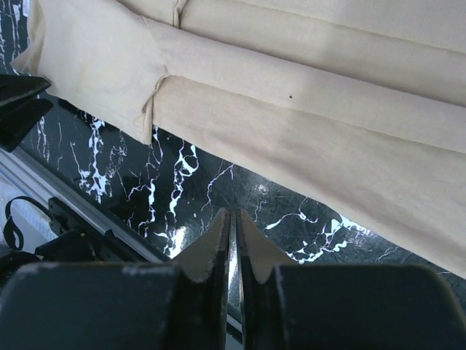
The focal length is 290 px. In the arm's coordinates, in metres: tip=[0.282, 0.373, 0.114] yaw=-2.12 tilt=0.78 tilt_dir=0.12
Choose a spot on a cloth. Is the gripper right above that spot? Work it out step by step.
Cloth: at (373, 151)
Where the gripper would land: (298, 172)
Gap right in the image ≈ 0.052 m
Gap up in the image ≈ 0.022 m
Image right, in the arm's axes = (cos(yaw), sin(yaw)) = (cos(-2.12), sin(-2.12)) = (-0.522, -0.853)
Image up, in the arm's axes = (-sin(yaw), cos(yaw)) = (0.853, -0.522)
Move = gap right * image right + gap up * image up = 0.052 * (-0.522, -0.853) + 0.022 * (0.853, -0.522) = (-0.008, -0.056) m
Target = tip + move = (0.282, 0.373) + (-0.008, -0.056) = (0.274, 0.317) m
Length of the move = sqrt((-0.008)^2 + (-0.056)^2) = 0.057 m
Lined up (within 0.02 m)? 0.057 >= 0.02, so no
